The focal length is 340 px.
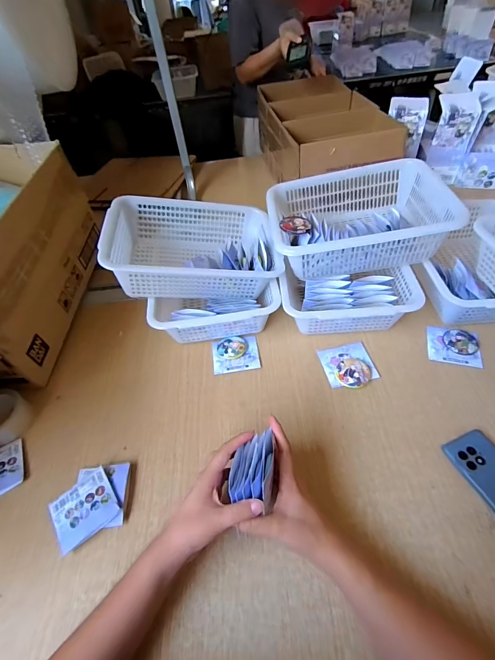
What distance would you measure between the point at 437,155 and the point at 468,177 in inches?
4.39

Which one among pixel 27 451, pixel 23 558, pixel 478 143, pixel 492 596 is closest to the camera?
pixel 492 596

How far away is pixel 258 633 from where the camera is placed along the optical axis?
1.378 ft

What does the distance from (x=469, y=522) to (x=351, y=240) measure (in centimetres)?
47.8

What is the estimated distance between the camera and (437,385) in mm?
609

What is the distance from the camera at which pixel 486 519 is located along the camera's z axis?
0.475m

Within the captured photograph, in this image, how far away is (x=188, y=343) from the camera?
0.705 metres

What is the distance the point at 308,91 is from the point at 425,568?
3.962 feet

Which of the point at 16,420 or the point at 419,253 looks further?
the point at 419,253

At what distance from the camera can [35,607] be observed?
44.4 cm

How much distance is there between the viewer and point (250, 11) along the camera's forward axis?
1.116 meters

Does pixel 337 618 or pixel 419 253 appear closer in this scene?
pixel 337 618

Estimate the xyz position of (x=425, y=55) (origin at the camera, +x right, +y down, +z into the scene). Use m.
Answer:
(0.962, -1.483, 1.834)

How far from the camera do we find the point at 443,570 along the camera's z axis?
0.446 meters

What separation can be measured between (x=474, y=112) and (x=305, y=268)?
2.316ft

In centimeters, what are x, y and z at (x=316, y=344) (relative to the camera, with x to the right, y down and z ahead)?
(14.0, 3.0, 68.6)

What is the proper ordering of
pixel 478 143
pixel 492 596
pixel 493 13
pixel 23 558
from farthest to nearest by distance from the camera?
pixel 493 13, pixel 478 143, pixel 23 558, pixel 492 596

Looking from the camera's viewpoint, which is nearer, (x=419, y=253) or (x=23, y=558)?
(x=23, y=558)

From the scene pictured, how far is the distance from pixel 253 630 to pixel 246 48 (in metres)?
1.536

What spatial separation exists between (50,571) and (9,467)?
0.176 metres

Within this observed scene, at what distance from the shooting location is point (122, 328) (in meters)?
0.752

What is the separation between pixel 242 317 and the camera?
0.633 meters

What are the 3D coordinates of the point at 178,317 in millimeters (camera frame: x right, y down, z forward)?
(-130, -23, 636)
